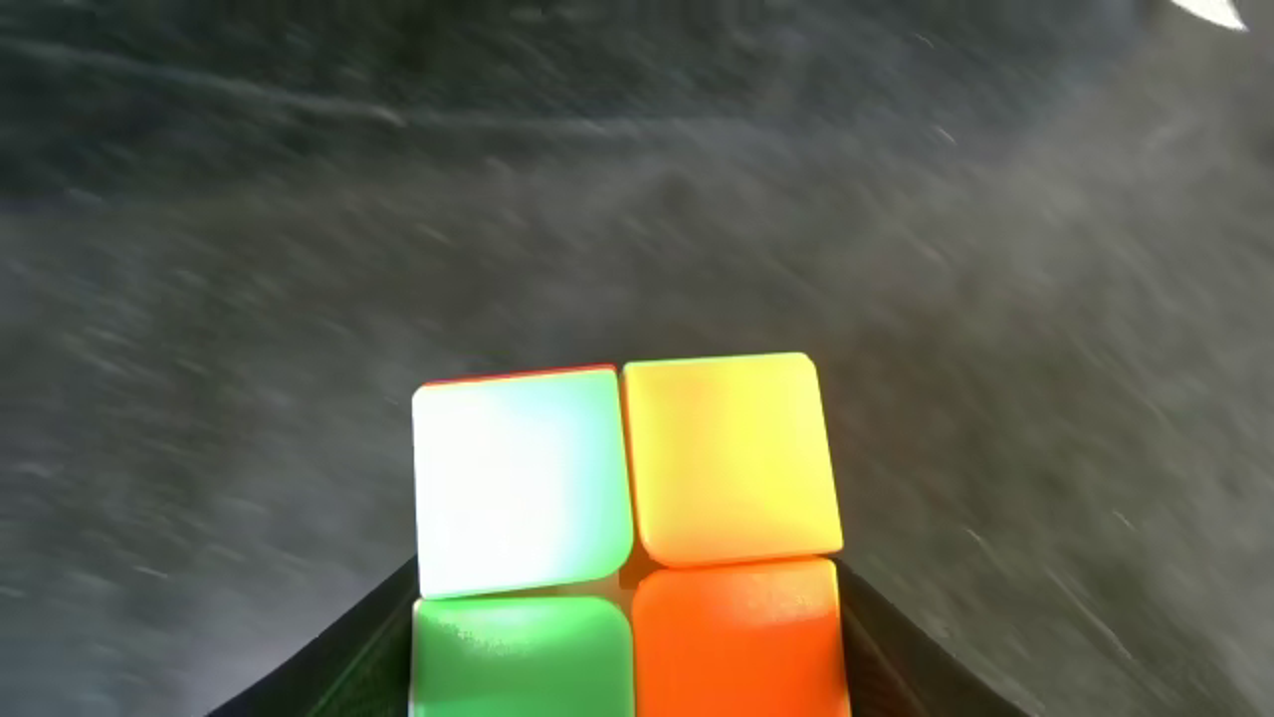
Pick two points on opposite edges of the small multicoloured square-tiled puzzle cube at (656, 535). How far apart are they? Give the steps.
Real size ≈ 5.2 cm
Edge pixels: (419, 535), (841, 535)
Size in pixels = 841 − 419 = 422 px
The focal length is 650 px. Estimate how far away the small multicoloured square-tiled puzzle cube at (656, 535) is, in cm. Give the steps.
Distance = focal length × real size / size in pixels = 650 × 5.2 / 422 = 8.0 cm
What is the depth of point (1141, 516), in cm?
19.6
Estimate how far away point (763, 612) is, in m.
0.08
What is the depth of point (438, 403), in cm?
8.3
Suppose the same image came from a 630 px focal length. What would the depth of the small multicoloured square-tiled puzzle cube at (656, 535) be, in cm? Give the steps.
Distance = focal length × real size / size in pixels = 630 × 5.2 / 422 = 7.8 cm
